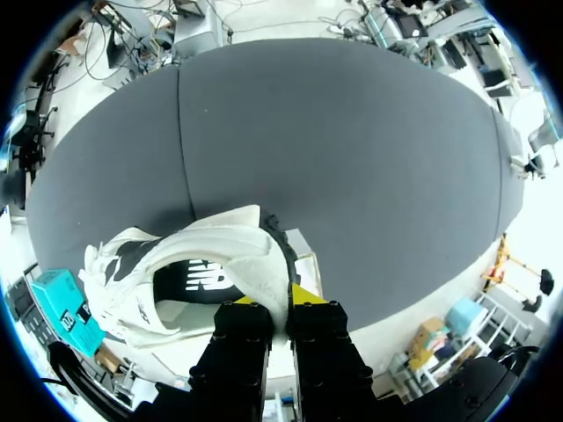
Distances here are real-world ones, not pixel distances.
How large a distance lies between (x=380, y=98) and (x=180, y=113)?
1.223 feet

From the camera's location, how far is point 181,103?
0.245 metres

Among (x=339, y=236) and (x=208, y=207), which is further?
(x=339, y=236)

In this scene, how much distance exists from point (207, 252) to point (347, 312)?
396 mm

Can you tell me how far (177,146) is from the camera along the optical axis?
0.262 meters

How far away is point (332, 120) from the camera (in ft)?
0.917

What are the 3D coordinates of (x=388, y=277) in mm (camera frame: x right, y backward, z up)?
(247, -364, -143)

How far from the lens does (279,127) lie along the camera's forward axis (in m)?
0.275

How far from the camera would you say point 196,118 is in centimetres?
25.5

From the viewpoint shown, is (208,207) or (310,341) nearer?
(310,341)

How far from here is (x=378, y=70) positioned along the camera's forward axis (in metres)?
0.260

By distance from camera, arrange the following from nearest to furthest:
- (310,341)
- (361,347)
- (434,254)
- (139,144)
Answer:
(310,341) → (139,144) → (434,254) → (361,347)

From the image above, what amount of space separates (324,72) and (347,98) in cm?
6.4

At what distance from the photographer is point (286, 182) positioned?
0.969 ft

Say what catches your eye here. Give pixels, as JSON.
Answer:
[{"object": "teal box", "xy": [61, 307]}, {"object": "shoe", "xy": [189, 263]}]

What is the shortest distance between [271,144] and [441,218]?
0.451 meters

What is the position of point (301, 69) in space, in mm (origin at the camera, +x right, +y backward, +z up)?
(34, -253, 258)

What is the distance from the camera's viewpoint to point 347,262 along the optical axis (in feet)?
1.115
